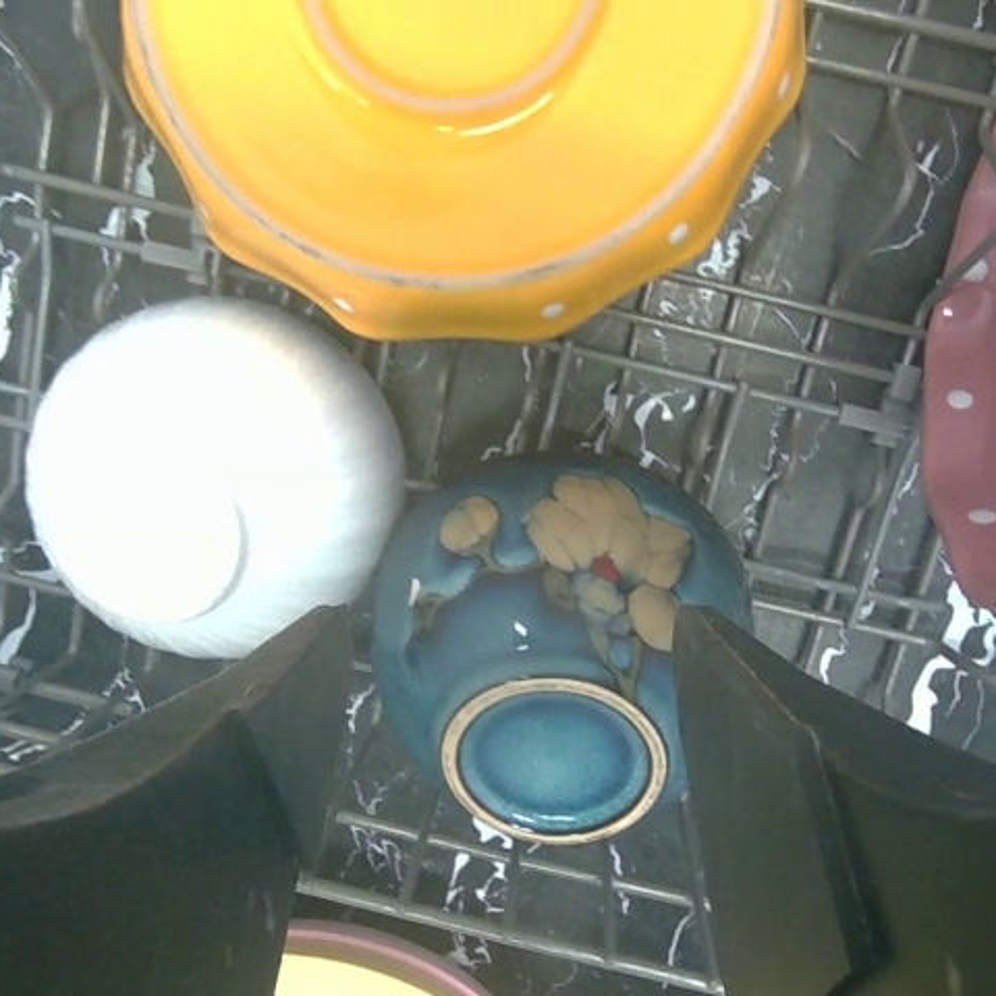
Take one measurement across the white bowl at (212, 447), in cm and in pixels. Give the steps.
True span ≈ 10.5 cm
Opposite edges: (48, 557), (376, 386)
Span in pixels = √((376 - 48)² + (557 - 386)²) = 370 px
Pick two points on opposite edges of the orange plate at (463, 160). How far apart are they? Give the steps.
True span ≈ 15.2 cm
Opposite edges: (181, 170), (748, 170)
Span in pixels = 748 - 181 = 567 px
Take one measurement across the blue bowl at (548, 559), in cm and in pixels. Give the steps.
True span ≈ 10.6 cm
Opposite edges: (476, 814), (619, 462)
Span in pixels = √((619 - 476)² + (814 - 462)²) = 380 px
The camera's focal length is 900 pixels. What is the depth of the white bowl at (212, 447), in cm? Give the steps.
Depth = focal length × true span / span in pixels = 900 × 10.5 / 370 = 25.5 cm
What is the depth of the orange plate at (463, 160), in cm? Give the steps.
Depth = focal length × true span / span in pixels = 900 × 15.2 / 567 = 24.1 cm
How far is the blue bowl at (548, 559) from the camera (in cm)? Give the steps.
Depth = focal length × true span / span in pixels = 900 × 10.6 / 380 = 25.1 cm
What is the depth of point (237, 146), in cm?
23.5
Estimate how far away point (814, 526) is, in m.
0.309
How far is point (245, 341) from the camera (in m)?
0.258
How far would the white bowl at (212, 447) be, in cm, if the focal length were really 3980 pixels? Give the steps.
Depth = focal length × true span / span in pixels = 3980 × 10.5 / 370 = 112.9 cm
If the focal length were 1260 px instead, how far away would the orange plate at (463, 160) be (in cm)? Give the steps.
Depth = focal length × true span / span in pixels = 1260 × 15.2 / 567 = 33.8 cm
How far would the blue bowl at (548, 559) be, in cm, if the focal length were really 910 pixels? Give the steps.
Depth = focal length × true span / span in pixels = 910 × 10.6 / 380 = 25.4 cm
